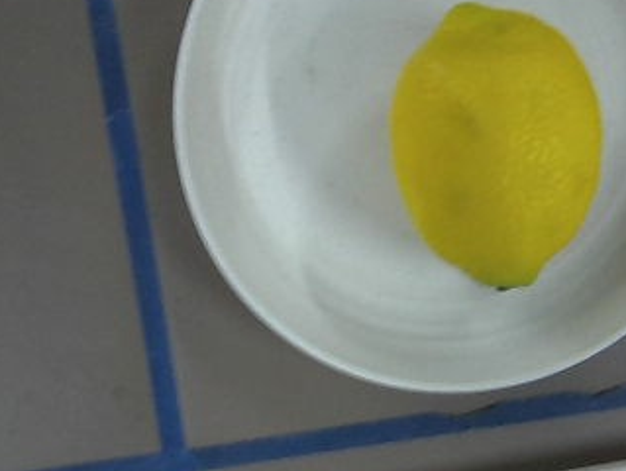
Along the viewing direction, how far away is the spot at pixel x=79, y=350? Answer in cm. Around 34 cm.
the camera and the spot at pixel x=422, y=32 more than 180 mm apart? Yes
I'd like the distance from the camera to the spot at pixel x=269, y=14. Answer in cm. It's roughly 33 cm from the lens.
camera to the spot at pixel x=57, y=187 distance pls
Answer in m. Estimated at 0.33 m.
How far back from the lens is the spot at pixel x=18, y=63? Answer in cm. About 33 cm.
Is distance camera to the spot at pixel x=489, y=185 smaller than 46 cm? Yes
